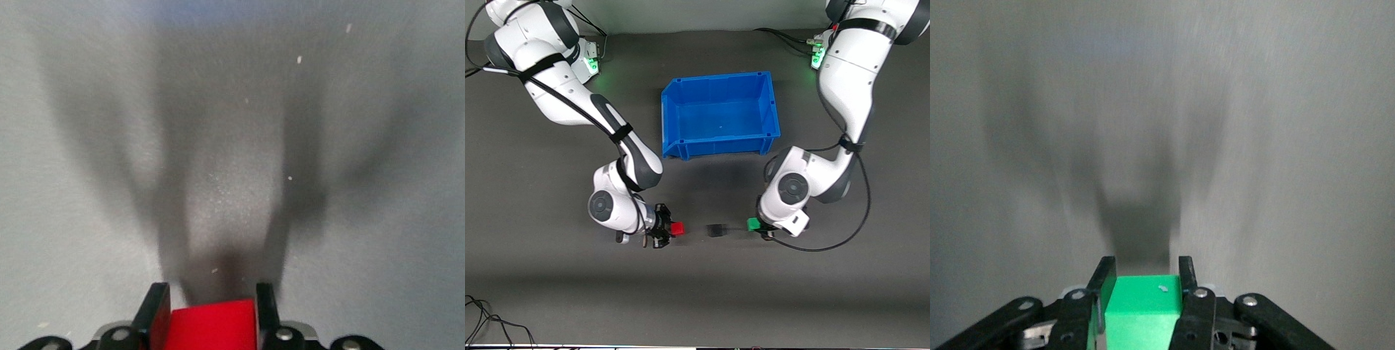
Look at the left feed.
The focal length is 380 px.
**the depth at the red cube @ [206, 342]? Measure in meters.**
~0.139 meters.

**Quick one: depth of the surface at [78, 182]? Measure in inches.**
~5.6 inches.

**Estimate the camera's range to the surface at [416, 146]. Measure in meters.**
~0.139 meters.

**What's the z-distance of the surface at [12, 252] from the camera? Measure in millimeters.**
~157 millimeters.

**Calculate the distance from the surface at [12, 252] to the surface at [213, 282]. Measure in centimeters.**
~8.5 centimeters.

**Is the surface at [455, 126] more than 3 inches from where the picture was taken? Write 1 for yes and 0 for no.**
1

